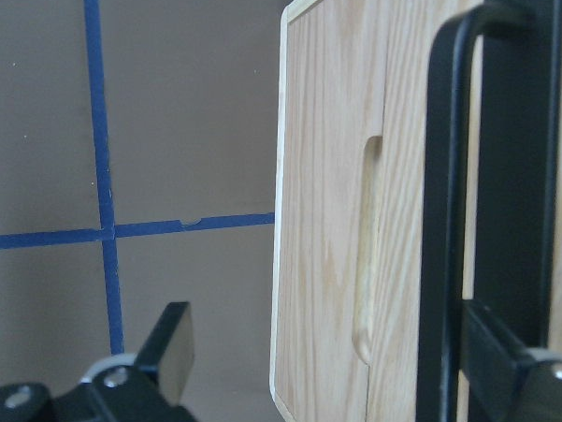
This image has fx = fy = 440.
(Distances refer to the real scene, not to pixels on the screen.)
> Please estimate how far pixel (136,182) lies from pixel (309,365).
18.6 centimeters
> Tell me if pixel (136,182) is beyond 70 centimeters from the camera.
No
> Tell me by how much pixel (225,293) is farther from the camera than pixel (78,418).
27.5 centimeters
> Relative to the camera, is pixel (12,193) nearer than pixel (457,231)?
No
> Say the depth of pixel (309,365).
30.9 centimeters
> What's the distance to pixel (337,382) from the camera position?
27.1 centimeters
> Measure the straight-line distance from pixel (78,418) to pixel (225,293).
27.6 centimeters
